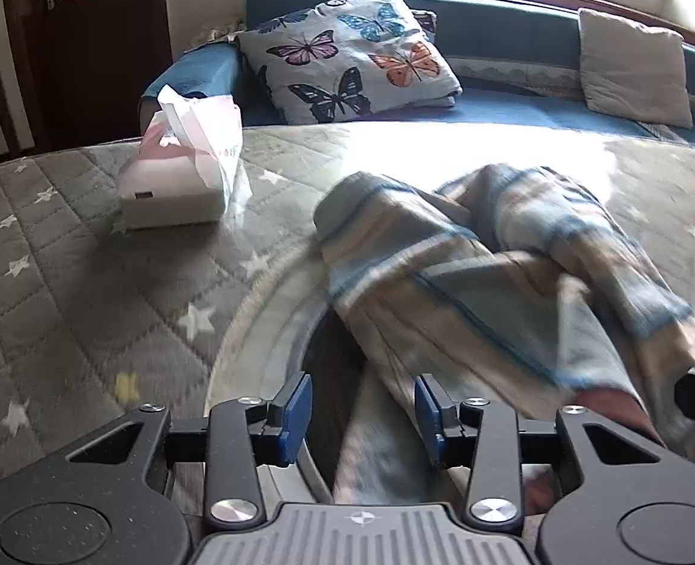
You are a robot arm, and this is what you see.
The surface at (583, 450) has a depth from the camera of 0.07m.
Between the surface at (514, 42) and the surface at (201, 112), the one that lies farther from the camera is the surface at (514, 42).
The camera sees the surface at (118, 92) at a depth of 1.81m.
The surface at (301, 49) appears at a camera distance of 1.26m.
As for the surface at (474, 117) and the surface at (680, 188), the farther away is the surface at (474, 117).
